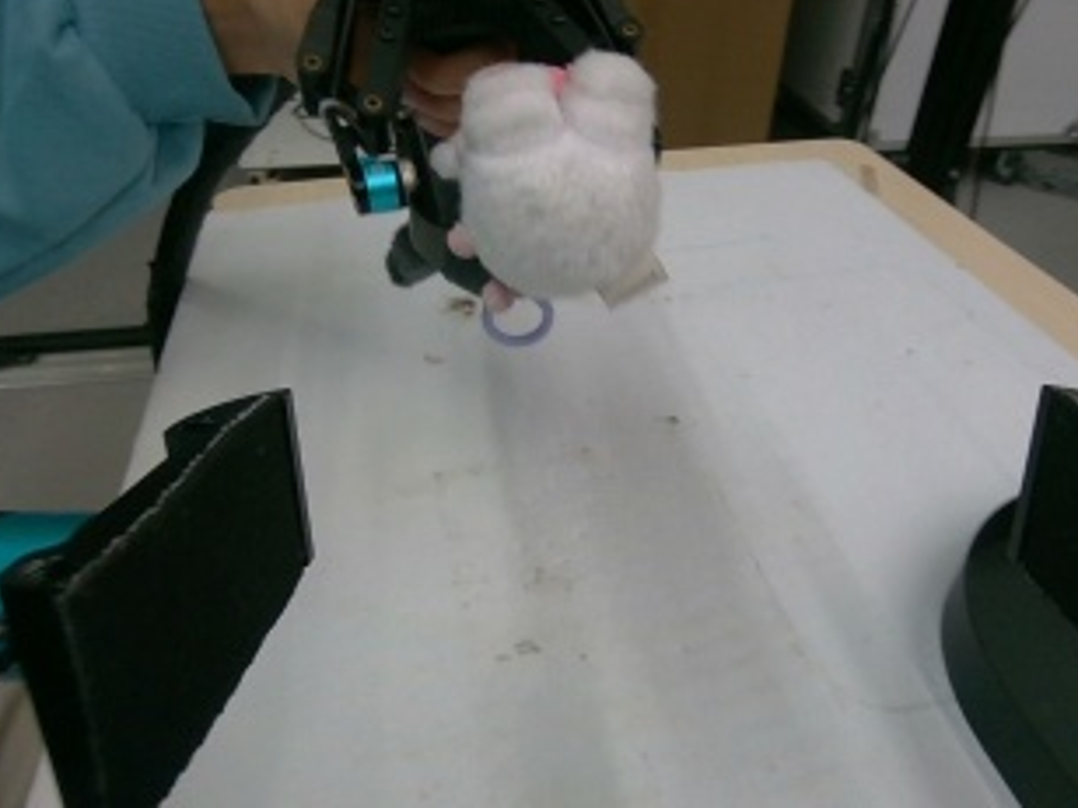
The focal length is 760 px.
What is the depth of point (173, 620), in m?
0.065
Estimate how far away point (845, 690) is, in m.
0.272
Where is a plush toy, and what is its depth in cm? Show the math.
Location: (547, 152)
Endpoints: (540, 67), (555, 294)
Apparent span = √((555 − 540)² + (294 − 67)²) = 227 px
Actual span ≈ 5.0 cm
Distance = focal length × actual span ÷ apparent span = 760 × 5.0 ÷ 227 = 16.7 cm
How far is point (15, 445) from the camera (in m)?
1.255
